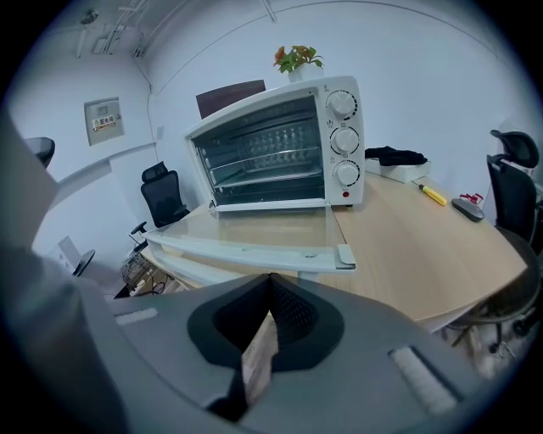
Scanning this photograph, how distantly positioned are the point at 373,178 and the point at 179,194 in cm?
169.5

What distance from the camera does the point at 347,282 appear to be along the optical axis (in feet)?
0.470

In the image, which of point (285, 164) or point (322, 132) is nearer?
point (322, 132)

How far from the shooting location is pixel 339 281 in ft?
0.485

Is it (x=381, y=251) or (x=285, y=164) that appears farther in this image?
(x=285, y=164)

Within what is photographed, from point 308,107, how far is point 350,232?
27.0 centimetres

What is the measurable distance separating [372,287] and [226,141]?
0.539 meters

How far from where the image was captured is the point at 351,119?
0.170m

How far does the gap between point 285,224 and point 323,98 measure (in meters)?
0.259

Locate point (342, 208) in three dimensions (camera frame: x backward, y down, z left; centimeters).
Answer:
(-29.4, -1.3, -17.7)

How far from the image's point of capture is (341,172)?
0.218 meters

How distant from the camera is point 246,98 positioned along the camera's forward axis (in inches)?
7.85

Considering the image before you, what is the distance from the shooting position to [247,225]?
31.7 cm

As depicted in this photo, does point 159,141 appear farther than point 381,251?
Yes

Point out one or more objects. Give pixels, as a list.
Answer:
- oven (280, 143)
- table (424, 245)

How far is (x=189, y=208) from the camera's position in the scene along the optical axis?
1.866 m

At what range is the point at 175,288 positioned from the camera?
100.5 cm

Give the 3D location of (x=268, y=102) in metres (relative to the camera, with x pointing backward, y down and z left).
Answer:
(-0.198, -0.210, 0.004)
